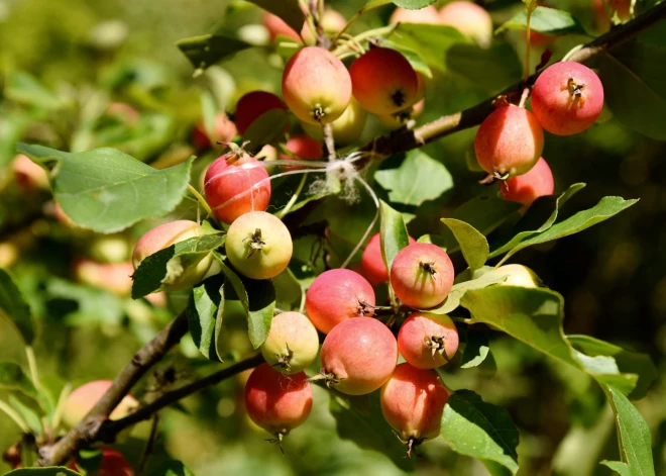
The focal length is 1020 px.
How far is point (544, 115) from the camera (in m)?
0.390
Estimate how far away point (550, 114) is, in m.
0.388
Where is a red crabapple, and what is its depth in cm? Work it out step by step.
Pixel: (414, 403)
Endpoints: (406, 362), (420, 443)
Apparent span = √((420 - 406)² + (443 - 362)²) = 82 px
Physical span ≈ 3.0 cm
Distance from the camera = focal length · physical span / apparent span = 1020 · 3.0 / 82 = 37.3 cm
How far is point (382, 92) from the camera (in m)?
0.415
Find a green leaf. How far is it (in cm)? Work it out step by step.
Pixel: (110, 186)
Endpoints: (17, 148), (181, 198)
Apparent span = √((181 - 17)² + (198 - 148)²) = 171 px
Physical span ≈ 5.7 cm
Distance from the camera = focal length · physical span / apparent span = 1020 · 5.7 / 171 = 34.0 cm
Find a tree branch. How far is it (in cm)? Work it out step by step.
Pixel: (114, 394)
Endpoints: (47, 465), (185, 315)
Apparent span = √((185 - 47)² + (465 - 315)²) = 204 px
Physical span ≈ 8.5 cm
Distance from the camera = focal length · physical span / apparent span = 1020 · 8.5 / 204 = 42.5 cm
